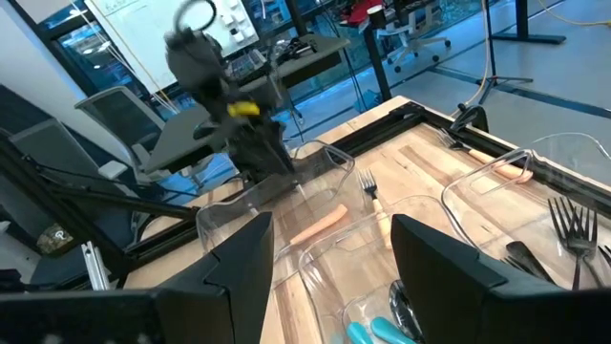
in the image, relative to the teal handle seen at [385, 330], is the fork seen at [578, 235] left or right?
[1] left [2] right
[2]
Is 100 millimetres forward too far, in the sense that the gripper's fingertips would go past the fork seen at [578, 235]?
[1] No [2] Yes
[1]
